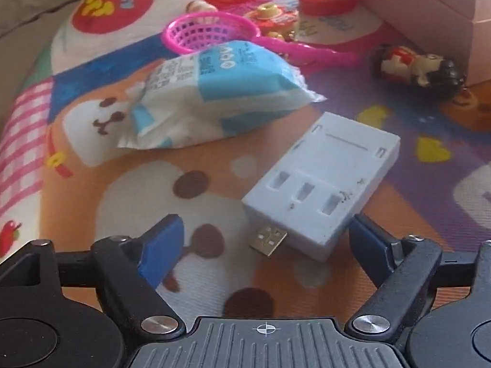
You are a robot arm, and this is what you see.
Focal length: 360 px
Q1. To place a cup beside the blue tissue pack on the side away from the white USB hub, should it go right or left of the blue tissue pack in the image?
A1. Left

Q2. If I pad the canvas so the white USB hub ends up centred, which side needs the extra padding, right or left?
A2. Right

Q3. To drag a selection box from the center of the blue tissue pack to the center of the white USB hub in top-origin pixel coordinates, would the y displacement be positive or negative?
A3. Positive

